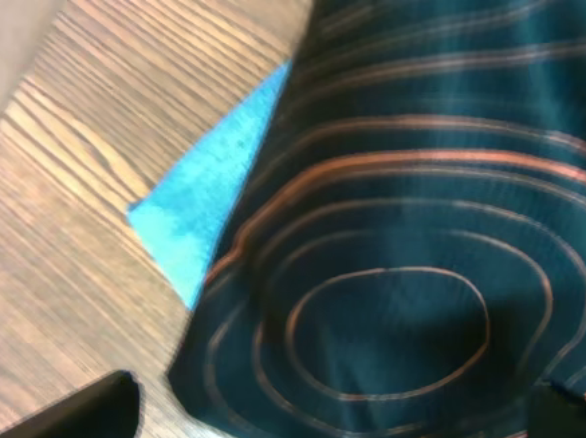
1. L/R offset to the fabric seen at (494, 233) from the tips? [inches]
right 2.9 inches
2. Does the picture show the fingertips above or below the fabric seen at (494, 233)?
below
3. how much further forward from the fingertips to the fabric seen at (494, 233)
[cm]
approx. 11.1 centimetres
